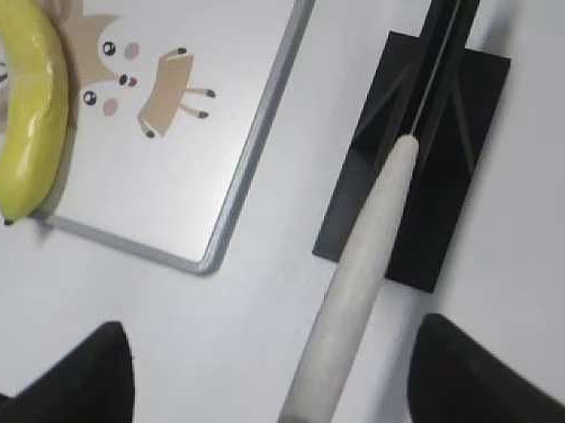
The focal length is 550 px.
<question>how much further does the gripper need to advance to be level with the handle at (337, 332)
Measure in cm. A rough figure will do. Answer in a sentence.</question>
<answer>To be level with the handle at (337, 332), the gripper must still advance 7 centimeters.</answer>
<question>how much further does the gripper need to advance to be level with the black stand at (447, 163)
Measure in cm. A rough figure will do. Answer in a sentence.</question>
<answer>To be level with the black stand at (447, 163), the gripper must still advance 21 centimeters.</answer>
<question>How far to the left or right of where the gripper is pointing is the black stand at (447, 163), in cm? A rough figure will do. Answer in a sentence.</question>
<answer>Taken left-right from the claw, the black stand at (447, 163) is located 11 centimeters right.</answer>
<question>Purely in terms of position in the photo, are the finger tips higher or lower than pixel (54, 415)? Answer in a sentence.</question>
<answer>In the photo, the finger tips appear higher than pixel (54, 415).</answer>
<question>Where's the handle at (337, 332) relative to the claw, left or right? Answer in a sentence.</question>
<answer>Compared with the jaws, the handle at (337, 332) is off to the right.</answer>
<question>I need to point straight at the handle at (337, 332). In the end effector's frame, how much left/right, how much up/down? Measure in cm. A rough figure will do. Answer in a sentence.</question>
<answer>The in-plane displacement from the gripper axis to the handle at (337, 332) amounts to 2 centimeters right and 3 centimeters down.</answer>
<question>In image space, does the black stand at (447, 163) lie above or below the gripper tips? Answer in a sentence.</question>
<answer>The black stand at (447, 163) appears above the gripper tips in the 2D image.</answer>
